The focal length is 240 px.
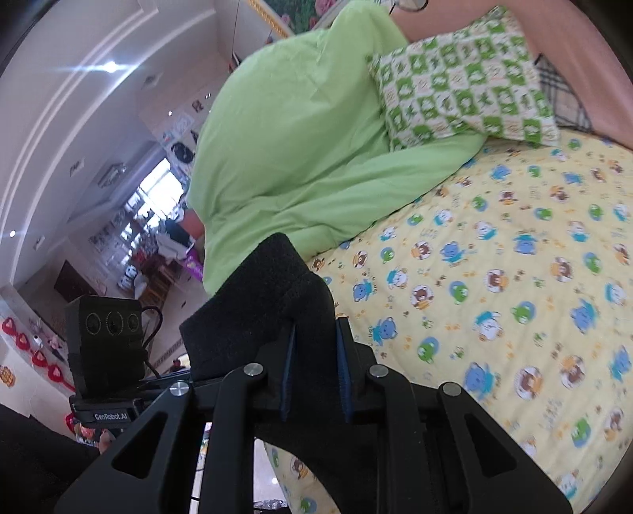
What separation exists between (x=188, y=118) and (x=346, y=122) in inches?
102.54

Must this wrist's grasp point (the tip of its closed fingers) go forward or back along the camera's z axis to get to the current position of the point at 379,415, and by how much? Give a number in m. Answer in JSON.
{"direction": "back", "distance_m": 0.065}

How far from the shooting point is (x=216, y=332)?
111 millimetres

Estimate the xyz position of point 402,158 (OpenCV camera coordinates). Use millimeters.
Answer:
(152, -181, 382)

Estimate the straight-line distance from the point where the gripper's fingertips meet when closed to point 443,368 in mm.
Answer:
155

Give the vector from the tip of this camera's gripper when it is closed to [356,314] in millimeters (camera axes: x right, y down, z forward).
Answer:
(53, 34, 183)

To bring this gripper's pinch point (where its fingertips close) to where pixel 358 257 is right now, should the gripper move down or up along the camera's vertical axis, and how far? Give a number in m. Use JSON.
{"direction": "up", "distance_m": 0.042}

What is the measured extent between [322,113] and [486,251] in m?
0.409

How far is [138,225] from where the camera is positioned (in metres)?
3.560

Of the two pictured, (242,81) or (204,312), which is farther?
(242,81)

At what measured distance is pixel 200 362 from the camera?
114mm

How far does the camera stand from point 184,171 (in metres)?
2.367

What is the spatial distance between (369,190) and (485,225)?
0.651 feet

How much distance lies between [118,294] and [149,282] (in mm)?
730

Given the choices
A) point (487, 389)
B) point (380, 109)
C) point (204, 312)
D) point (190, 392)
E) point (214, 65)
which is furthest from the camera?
point (214, 65)

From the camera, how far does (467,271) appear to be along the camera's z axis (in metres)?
0.245

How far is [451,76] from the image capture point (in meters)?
0.264

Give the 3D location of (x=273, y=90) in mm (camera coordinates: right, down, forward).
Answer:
(-97, -394, 452)

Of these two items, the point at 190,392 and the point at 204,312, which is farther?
the point at 204,312

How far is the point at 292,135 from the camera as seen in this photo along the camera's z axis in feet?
1.542

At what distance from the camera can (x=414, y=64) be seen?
30.5 centimetres

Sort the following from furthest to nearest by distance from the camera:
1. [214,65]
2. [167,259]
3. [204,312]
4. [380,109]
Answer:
[167,259], [214,65], [380,109], [204,312]

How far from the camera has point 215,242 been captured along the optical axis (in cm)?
56.0

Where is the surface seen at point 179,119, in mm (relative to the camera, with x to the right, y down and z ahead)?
(-1545, -1602, 2068)

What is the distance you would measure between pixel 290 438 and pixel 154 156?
4.598m

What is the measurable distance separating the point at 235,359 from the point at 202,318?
27 mm

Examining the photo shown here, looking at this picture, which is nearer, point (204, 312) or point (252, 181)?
point (204, 312)
